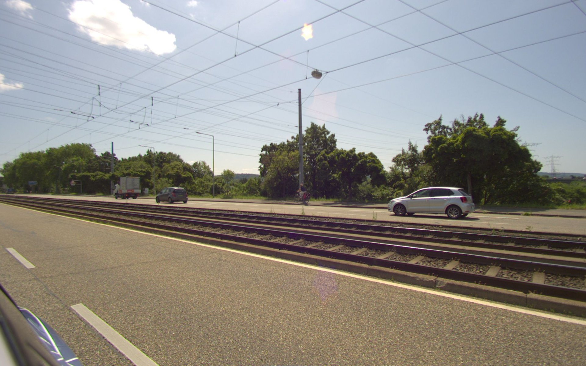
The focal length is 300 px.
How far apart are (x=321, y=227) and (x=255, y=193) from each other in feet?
94.1

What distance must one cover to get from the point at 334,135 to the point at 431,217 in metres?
23.3

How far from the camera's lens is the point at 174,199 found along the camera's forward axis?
28.7 metres

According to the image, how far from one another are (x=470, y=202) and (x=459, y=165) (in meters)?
9.46

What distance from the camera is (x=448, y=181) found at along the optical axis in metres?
22.9

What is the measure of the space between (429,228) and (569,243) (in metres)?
3.44

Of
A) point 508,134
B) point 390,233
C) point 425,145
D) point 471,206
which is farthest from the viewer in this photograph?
point 425,145

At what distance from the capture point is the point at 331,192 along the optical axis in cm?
3533

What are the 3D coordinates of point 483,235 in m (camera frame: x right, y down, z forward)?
(5.45, 1.45, 8.51)

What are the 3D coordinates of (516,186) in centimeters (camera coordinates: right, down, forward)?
(1783, 32, 2380)

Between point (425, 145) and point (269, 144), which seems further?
point (269, 144)

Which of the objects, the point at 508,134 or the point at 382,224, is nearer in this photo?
the point at 382,224

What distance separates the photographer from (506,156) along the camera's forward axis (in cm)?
1979

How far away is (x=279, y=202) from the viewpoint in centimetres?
3081

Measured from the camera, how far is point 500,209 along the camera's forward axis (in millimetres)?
12739

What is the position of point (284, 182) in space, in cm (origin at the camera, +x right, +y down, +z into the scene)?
(-44, 4, 3369)

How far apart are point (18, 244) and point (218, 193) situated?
39.7 metres

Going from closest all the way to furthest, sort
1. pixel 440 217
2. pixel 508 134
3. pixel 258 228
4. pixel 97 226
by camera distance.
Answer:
pixel 258 228, pixel 97 226, pixel 440 217, pixel 508 134

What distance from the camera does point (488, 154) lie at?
773 inches

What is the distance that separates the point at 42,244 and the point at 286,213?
10.9 meters

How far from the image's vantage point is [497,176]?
24793mm

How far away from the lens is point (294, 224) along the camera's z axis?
12555mm

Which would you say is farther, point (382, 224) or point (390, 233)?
point (382, 224)
